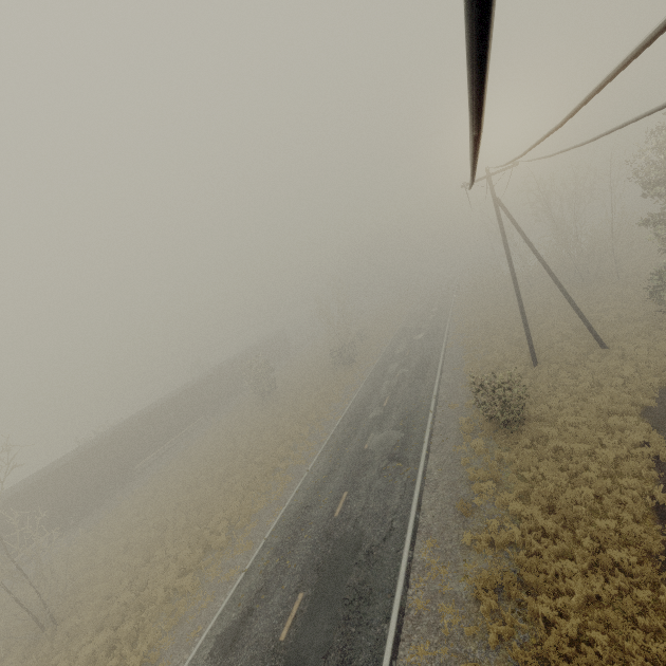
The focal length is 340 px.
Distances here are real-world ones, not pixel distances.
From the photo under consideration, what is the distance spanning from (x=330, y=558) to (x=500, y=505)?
22.2 ft

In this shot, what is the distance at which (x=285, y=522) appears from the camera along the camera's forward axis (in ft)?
54.2

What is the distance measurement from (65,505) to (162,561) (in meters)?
13.9

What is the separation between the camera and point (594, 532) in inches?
394

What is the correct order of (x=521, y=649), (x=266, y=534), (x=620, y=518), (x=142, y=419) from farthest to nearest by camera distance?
(x=142, y=419), (x=266, y=534), (x=620, y=518), (x=521, y=649)

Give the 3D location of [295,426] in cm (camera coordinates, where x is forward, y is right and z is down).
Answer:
(2712, -302, 755)

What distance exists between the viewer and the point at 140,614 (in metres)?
15.0

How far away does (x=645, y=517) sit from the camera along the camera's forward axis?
1024cm

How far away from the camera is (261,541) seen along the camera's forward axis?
16070 millimetres

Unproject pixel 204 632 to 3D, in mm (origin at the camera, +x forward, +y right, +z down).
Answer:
(12494, -4749, 11096)

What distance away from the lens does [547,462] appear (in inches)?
530

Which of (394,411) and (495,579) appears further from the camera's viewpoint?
(394,411)

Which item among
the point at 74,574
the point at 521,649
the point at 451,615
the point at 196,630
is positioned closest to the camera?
the point at 521,649

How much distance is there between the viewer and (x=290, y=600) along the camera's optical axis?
39.6 ft

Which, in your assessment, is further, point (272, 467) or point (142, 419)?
point (142, 419)

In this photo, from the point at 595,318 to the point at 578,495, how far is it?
55.7 ft

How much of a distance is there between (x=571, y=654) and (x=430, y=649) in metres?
3.35

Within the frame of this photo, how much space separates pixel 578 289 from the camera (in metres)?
31.0

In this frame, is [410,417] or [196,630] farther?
[410,417]

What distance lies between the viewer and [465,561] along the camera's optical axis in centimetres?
1104

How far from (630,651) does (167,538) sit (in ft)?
67.5

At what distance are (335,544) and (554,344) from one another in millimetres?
19030
